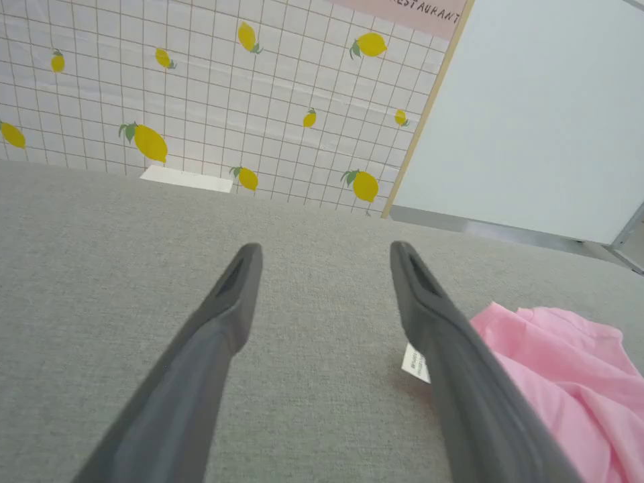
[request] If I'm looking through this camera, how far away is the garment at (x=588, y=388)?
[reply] I'd estimate 222 mm.
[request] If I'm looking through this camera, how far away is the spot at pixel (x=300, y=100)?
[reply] I'd estimate 795 mm.
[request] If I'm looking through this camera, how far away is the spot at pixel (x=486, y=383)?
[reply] I'd estimate 65 mm.
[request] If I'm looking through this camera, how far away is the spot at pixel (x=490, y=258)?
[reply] I'd estimate 430 mm.
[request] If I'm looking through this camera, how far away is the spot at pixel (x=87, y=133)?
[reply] I'd estimate 785 mm.
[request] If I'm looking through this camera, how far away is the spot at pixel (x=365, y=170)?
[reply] I'd estimate 922 mm.
